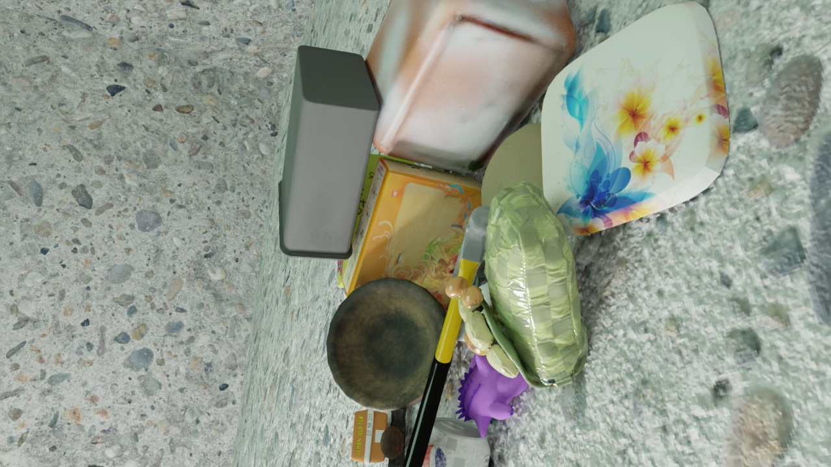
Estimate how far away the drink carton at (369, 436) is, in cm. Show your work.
Endpoints: (371, 409), (367, 462)
Real size ≈ 8.1 cm
Size in the image = √((371 − 367)² + (462 − 409)²) = 53 px
Focal length ≈ 600 px
Depth = focal length × real size / size in the image = 600 × 8.1 / 53 = 91.7 cm
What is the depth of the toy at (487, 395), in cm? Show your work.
Endpoints: (517, 375), (485, 437)
Real size ≈ 7.5 cm
Size in the image = √((517 − 485)² + (437 − 375)²) = 70 px
Depth = focal length × real size / size in the image = 600 × 7.5 / 70 = 64.3 cm
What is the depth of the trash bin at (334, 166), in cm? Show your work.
Endpoints: (343, 51), (314, 257)
Real size ≈ 27.8 cm
Size in the image = √((343 − 314)² + (257 − 51)²) = 208 px
Depth = focal length × real size / size in the image = 600 × 27.8 / 208 = 80.2 cm
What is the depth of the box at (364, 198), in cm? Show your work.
Endpoints: (408, 161), (337, 287)
Real size ≈ 24.2 cm
Size in the image = √((408 − 337)² + (287 − 161)²) = 145 px
Depth = focal length × real size / size in the image = 600 × 24.2 / 145 = 100.1 cm
